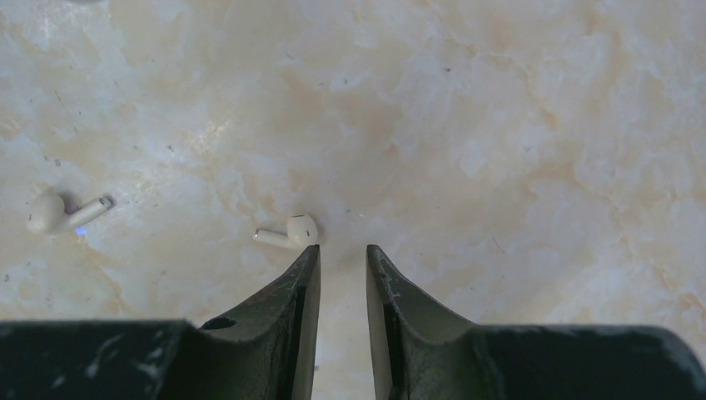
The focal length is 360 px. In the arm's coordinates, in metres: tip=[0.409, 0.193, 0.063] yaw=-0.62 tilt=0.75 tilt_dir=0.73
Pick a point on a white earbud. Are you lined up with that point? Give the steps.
White earbud: at (300, 237)
Going straight down, the gripper lands at: (327, 229)
Offset right in the image ≈ -0.015 m
Offset up in the image ≈ -0.003 m
Image right, in the arm's axes = (cos(yaw), sin(yaw)) = (cos(-0.62), sin(-0.62)) = (0.814, -0.581)
Image up, in the arm's axes = (-sin(yaw), cos(yaw)) = (0.581, 0.814)
Move = offset right × image right + offset up × image up = -0.015 × (0.814, -0.581) + (-0.003) × (0.581, 0.814) = (-0.014, 0.006) m
New position = tip + move = (0.409, 0.193) + (-0.014, 0.006) = (0.395, 0.199) m
Distance to move = √((-0.014)² + 0.006²) = 0.015 m
Lined up (within 0.02 m)? 0.015 < 0.02, so yes
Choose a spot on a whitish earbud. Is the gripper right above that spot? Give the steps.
Whitish earbud: at (50, 221)
Going straight down, the gripper lands at: (327, 229)
Offset right in the image ≈ -0.125 m
Offset up in the image ≈ 0.010 m
Image right, in the arm's axes = (cos(yaw), sin(yaw)) = (cos(-0.62), sin(-0.62)) = (0.814, -0.581)
Image up, in the arm's axes = (-sin(yaw), cos(yaw)) = (0.581, 0.814)
Move = offset right × image right + offset up × image up = -0.125 × (0.814, -0.581) + 0.010 × (0.581, 0.814) = (-0.096, 0.081) m
New position = tip + move = (0.409, 0.193) + (-0.096, 0.081) = (0.313, 0.274) m
Distance to move = √((-0.096)² + 0.081²) = 0.126 m
Lined up (within 0.02 m)? 0.126 ≥ 0.02, so no
